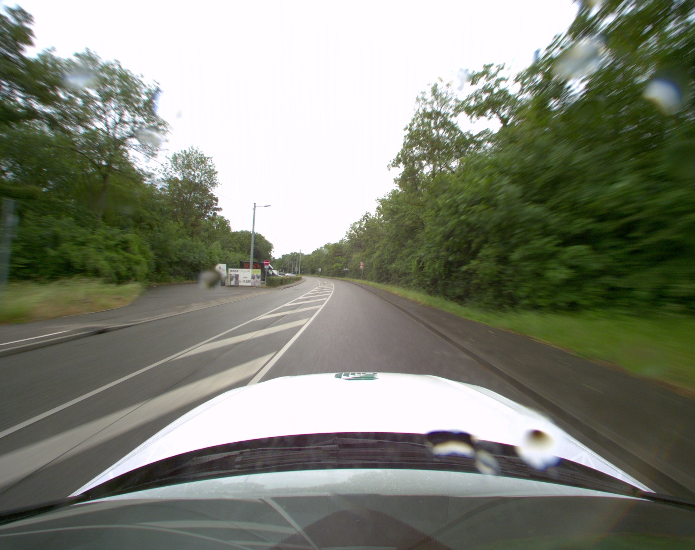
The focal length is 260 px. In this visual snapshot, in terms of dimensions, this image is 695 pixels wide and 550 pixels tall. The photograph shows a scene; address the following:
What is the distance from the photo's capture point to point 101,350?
5.40 m

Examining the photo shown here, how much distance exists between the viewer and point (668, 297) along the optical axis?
532 cm

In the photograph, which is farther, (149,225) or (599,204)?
(149,225)

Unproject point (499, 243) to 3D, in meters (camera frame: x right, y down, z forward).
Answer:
(5.34, -1.06, 9.44)

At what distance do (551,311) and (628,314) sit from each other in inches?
74.4

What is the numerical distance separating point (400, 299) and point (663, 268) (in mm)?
10497

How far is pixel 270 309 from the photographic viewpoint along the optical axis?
12.0m

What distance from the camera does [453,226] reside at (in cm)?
1083

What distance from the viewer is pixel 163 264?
99.2 ft

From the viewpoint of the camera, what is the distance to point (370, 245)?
54.3 metres

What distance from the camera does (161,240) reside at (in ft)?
95.6

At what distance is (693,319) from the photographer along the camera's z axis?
180 inches

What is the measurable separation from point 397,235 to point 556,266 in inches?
811

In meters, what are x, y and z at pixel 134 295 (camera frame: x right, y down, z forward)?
(-13.50, 1.37, 16.10)

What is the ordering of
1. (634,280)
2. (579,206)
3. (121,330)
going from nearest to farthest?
(634,280), (579,206), (121,330)

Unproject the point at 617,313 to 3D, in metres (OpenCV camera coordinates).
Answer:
(5.56, 0.83, 5.46)

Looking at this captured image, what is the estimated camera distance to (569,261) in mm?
6623

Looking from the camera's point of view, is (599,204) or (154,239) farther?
(154,239)

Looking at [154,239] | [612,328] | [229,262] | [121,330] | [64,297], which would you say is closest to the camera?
[612,328]

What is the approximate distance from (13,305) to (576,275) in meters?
16.4

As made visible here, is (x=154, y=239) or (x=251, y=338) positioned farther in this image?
(x=154, y=239)

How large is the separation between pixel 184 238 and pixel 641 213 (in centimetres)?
4296

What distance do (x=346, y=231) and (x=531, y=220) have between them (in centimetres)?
6888
